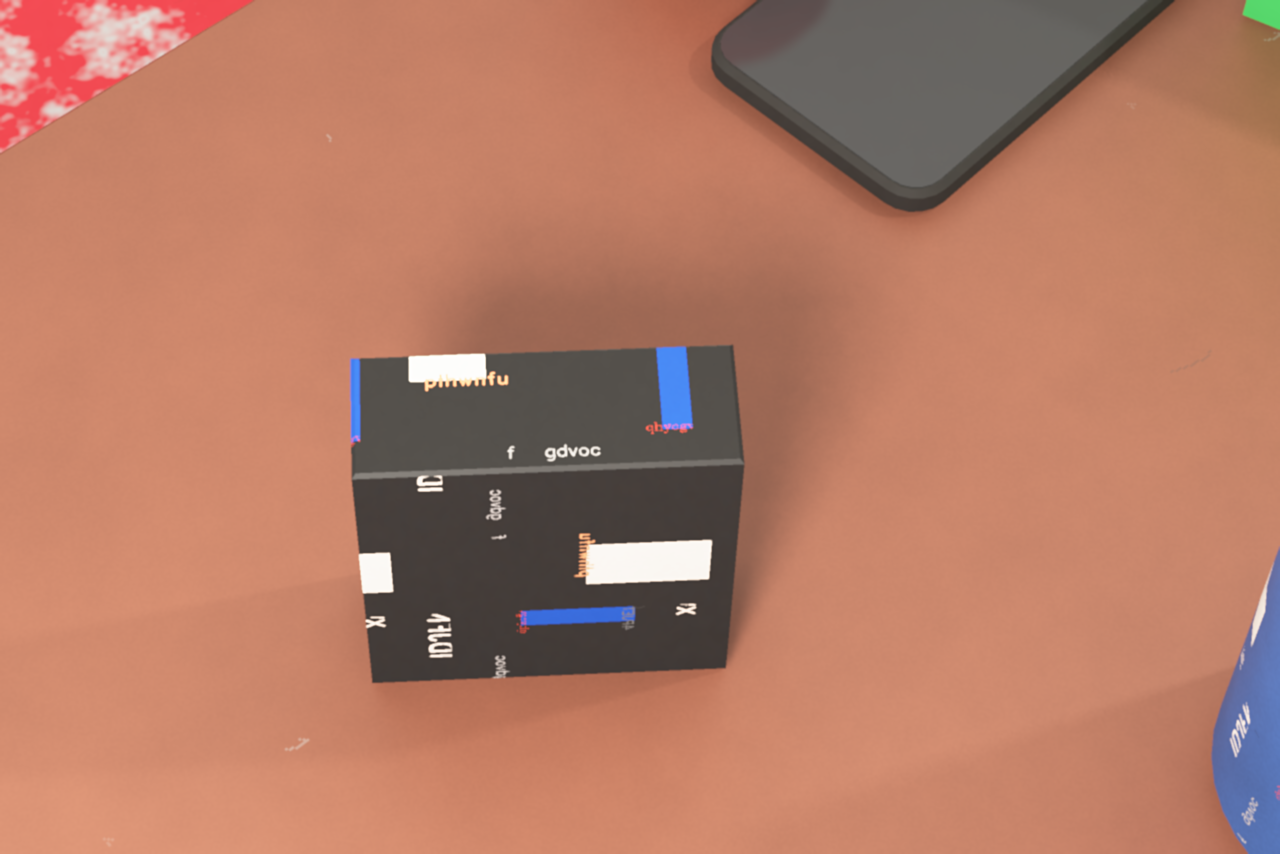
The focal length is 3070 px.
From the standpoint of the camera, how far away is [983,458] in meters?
0.68

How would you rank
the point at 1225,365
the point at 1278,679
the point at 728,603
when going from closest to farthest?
the point at 1278,679, the point at 728,603, the point at 1225,365

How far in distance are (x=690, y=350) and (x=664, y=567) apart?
4.6 centimetres

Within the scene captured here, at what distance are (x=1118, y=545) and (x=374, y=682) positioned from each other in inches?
6.46

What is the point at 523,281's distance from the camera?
0.70 meters

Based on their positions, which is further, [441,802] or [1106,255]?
[1106,255]

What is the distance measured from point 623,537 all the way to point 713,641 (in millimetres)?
46

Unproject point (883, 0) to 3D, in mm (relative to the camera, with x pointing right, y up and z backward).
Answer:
(59, 103, -744)

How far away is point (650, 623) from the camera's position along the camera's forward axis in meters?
0.63

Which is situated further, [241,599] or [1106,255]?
[1106,255]

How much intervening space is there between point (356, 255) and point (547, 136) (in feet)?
0.18

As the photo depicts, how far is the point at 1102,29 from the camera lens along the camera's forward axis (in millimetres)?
740

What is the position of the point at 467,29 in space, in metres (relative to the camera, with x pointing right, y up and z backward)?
(-0.042, 0.097, -0.747)

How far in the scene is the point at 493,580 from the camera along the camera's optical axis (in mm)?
612

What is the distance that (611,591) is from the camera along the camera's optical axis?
618 millimetres

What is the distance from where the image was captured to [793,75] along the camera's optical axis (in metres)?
0.73

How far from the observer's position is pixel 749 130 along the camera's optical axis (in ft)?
2.40
